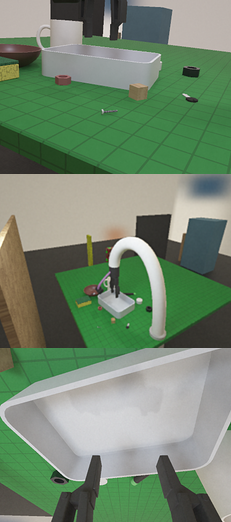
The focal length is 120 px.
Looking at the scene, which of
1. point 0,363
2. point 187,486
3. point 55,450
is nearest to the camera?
point 0,363

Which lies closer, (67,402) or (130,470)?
(67,402)

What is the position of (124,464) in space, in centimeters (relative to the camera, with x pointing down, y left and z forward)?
(5.4, -1.6, 21.5)

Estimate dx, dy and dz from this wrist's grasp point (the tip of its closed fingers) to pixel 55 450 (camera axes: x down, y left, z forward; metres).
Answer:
(-0.001, 0.112, 0.070)

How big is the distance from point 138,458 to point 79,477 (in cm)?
11.5

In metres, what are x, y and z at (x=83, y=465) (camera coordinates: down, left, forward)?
(0.062, 0.065, 0.238)

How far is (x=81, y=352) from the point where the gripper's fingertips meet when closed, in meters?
0.128

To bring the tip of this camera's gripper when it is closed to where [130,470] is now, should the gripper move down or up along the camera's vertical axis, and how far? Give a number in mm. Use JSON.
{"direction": "down", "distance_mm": 35}

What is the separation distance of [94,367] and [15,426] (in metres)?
0.113

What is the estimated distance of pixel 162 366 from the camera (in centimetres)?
13.2

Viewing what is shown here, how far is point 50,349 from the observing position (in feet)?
0.417

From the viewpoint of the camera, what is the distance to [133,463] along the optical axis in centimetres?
21.1

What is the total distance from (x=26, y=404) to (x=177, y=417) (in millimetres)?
212

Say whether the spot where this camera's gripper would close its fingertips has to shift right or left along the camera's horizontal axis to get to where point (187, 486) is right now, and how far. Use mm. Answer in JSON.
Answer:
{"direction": "right", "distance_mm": 188}

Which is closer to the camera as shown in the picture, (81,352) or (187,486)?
(81,352)

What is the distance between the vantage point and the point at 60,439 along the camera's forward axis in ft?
0.685

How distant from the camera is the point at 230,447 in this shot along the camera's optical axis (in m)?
0.169

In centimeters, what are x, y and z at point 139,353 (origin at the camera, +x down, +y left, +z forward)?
(-7.8, -2.3, 11.3)

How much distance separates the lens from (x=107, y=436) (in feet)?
0.683

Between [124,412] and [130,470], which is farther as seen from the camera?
[130,470]

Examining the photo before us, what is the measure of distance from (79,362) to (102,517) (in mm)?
702

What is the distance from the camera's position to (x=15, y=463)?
285 millimetres

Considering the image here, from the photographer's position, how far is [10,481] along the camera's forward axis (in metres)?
0.351

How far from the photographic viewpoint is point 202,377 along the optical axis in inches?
5.42

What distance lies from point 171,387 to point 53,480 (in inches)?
12.57

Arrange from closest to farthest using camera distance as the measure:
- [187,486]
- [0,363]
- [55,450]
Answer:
[0,363] → [55,450] → [187,486]

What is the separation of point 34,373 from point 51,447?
0.337ft
